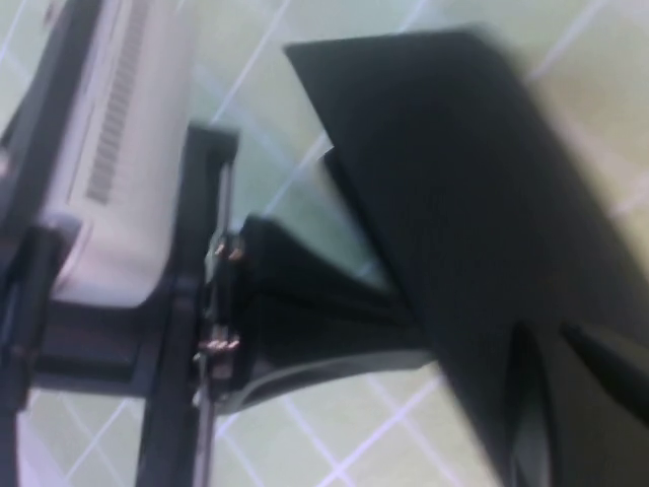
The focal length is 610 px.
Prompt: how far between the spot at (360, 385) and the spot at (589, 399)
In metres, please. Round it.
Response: 0.17 metres.

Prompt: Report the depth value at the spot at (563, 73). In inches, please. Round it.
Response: 8 inches.

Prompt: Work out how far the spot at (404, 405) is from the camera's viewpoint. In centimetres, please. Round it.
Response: 24 centimetres.

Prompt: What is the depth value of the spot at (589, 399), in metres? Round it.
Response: 0.09 metres.

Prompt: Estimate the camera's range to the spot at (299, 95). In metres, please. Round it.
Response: 0.27 metres.

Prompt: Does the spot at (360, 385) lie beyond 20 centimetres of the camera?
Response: Yep.

